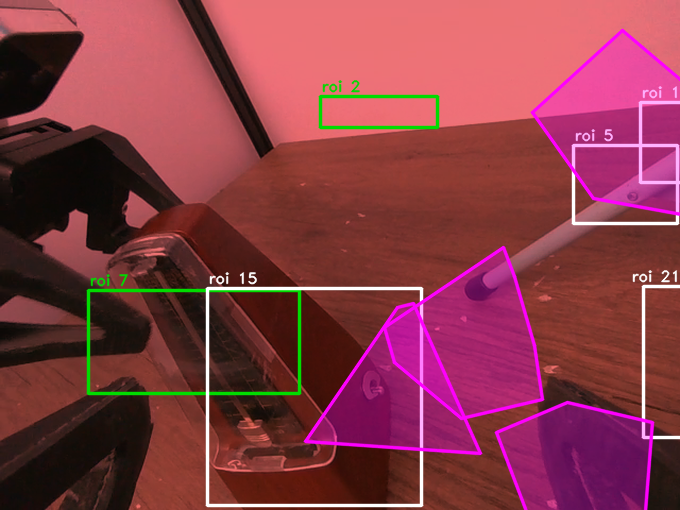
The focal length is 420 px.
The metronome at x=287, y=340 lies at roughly 21 cm from the camera.
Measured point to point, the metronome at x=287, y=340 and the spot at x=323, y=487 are 8 cm apart.
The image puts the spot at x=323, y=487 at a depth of 22 cm.
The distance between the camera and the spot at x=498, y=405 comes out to 27 cm.
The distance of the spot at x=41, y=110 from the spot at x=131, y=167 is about 58 cm.
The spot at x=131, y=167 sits 21 cm from the camera.
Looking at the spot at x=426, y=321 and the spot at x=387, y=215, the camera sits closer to the spot at x=426, y=321.
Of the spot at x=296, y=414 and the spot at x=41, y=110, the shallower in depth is the spot at x=296, y=414.
